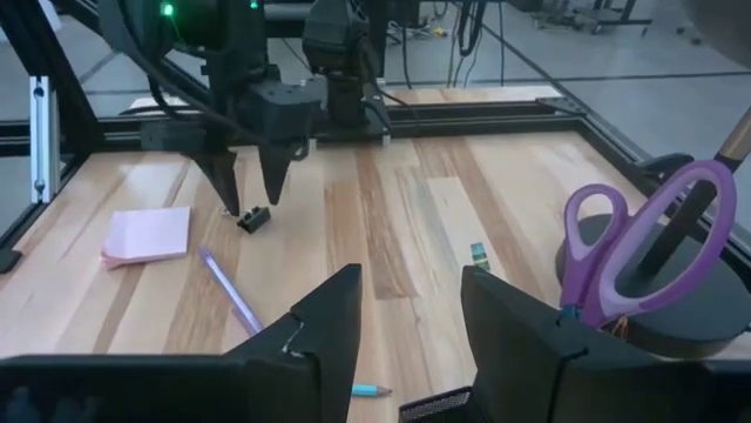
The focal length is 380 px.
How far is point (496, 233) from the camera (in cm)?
41.7
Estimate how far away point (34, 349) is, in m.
0.30
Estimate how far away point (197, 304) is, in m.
0.34
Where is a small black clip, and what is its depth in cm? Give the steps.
Location: (256, 216)
Opposite edges: (242, 228), (266, 208)
Size in the image = √((266 - 242)² + (228 - 208)²) = 31 px
Real size ≈ 3.4 cm
Distance from the camera = focal length × real size / size in the image = 380 × 3.4 / 31 = 41.7 cm
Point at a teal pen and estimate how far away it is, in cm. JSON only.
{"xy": [364, 389], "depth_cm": 28.0}
